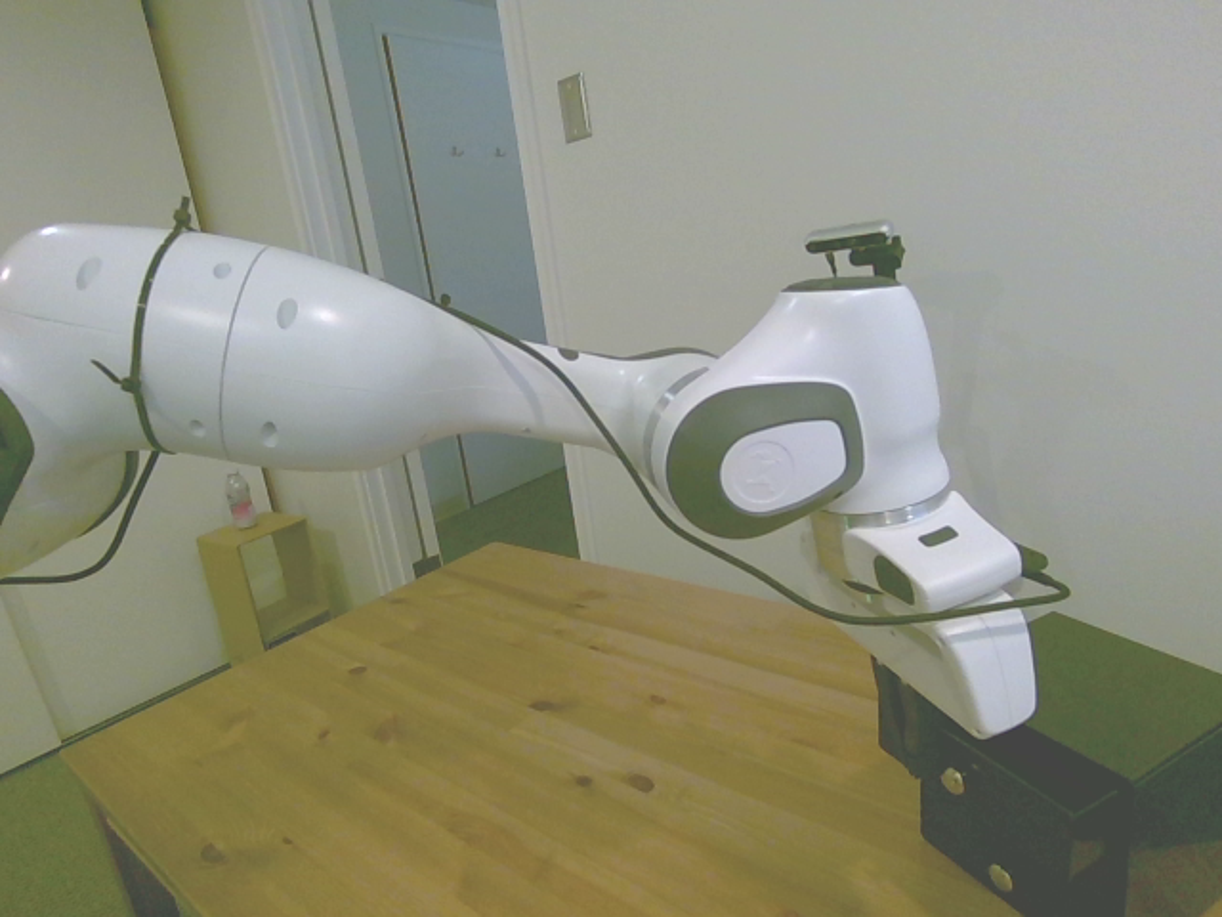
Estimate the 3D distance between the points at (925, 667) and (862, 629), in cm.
6.8
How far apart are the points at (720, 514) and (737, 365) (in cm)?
8.1
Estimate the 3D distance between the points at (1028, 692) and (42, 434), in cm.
49.3
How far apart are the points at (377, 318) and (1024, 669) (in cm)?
37.7
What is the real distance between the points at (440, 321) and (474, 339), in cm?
4.2
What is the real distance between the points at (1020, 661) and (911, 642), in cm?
6.3
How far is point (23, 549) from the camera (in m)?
0.340
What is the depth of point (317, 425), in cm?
34.3
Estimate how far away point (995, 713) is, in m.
0.399
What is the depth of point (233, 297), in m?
0.329
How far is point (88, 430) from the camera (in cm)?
33.3
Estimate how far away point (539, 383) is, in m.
0.477
